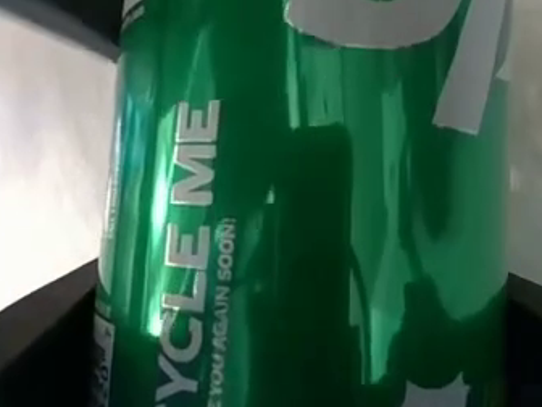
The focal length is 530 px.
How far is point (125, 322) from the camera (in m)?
0.07
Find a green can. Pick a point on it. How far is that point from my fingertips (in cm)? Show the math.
Where the fingertips would meet: at (289, 280), depth ≈ 11.0 cm
Green can: at (304, 288), depth ≈ 6.2 cm
Forward = object depth − fingertip depth = 6.2 − 11.0 = -4.8 cm
Right of the fingertips ≈ -0.3 cm
Down from the fingertips ≈ -0.7 cm
Straight-line distance = √(forward² + right² + down²) = √((-4.8)² + (-0.3)² + (-0.7)²) = 4.9 cm
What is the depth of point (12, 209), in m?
0.15
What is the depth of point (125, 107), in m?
0.08
